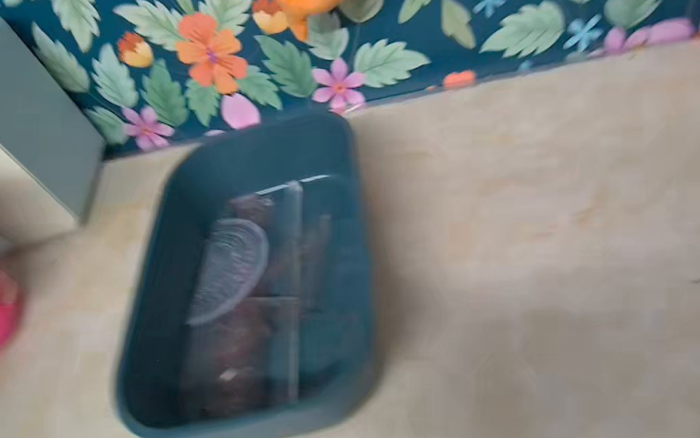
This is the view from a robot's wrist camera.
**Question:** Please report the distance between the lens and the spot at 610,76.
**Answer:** 16.2 inches

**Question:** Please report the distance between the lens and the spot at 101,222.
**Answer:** 19.9 inches

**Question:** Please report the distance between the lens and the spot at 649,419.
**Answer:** 9.5 inches

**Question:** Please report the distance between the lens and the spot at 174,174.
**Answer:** 15.5 inches

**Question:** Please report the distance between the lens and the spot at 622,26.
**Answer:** 17.3 inches

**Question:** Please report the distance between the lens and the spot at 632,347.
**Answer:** 10.4 inches

